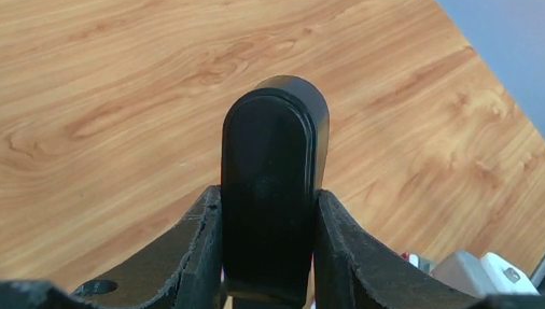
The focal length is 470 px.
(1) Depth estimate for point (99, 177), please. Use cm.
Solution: 35.6 centimeters
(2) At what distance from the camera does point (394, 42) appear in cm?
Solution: 59.0 centimeters
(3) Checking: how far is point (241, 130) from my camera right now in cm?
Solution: 12.1 centimeters
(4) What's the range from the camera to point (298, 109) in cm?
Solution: 11.5 centimeters
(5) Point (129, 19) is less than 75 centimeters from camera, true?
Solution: Yes
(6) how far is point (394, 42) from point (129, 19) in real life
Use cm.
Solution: 33.1 centimeters
